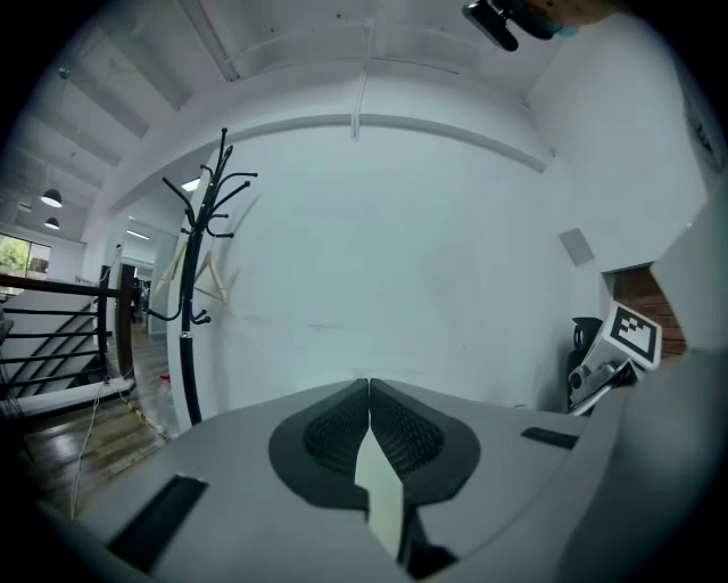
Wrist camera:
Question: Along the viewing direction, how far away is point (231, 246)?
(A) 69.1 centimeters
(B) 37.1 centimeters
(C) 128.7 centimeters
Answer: (A)

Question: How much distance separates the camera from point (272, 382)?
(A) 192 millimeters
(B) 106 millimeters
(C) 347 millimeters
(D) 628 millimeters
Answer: (D)

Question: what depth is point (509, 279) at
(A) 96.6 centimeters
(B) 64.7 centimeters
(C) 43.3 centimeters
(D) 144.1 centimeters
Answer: (B)

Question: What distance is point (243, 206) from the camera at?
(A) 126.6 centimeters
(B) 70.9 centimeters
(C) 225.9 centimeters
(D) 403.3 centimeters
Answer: (B)

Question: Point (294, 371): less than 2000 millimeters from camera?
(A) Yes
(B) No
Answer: (A)

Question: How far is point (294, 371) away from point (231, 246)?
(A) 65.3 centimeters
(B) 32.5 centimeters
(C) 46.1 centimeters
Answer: (A)

